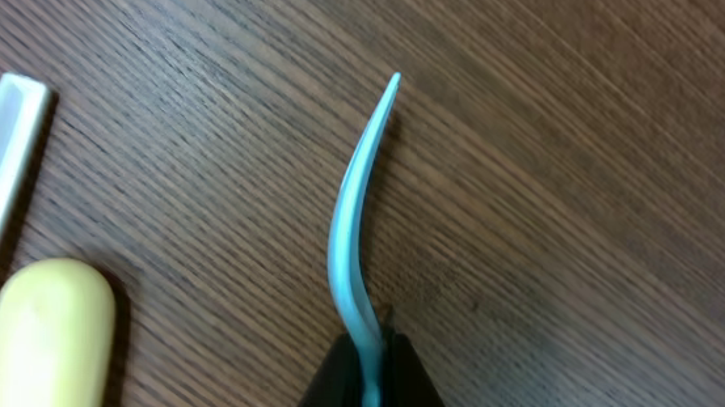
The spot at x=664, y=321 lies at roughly 12 cm from the camera.
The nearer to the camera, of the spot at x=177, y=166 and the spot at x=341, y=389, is the spot at x=341, y=389.
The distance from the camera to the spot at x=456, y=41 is 11 cm.
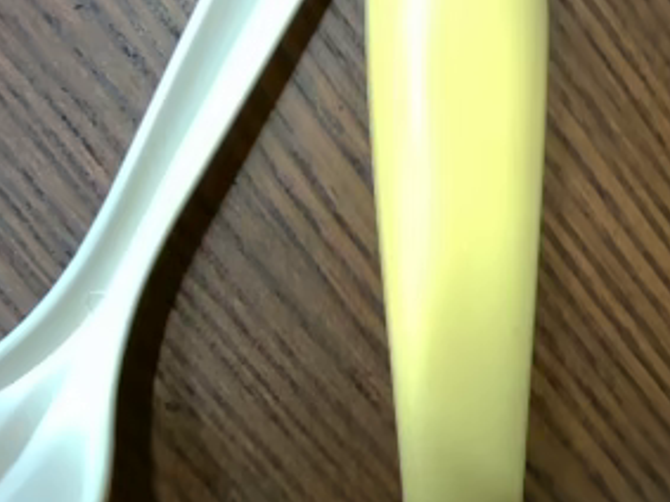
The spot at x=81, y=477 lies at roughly 10 cm from the camera.
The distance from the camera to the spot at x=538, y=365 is 10 cm.
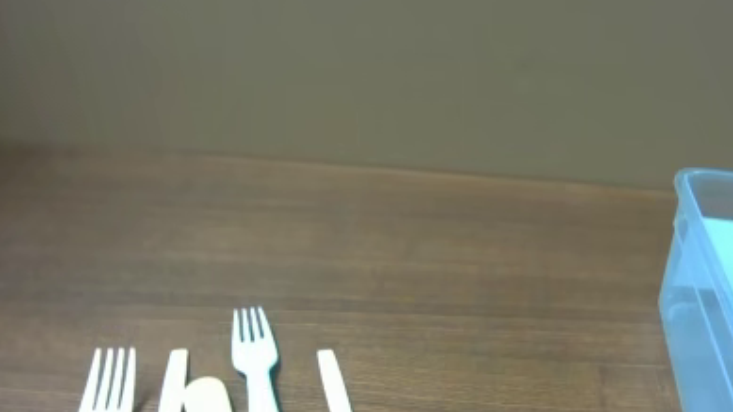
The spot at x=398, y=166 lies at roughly 63 cm from the camera.
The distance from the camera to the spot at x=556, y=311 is 41 cm.
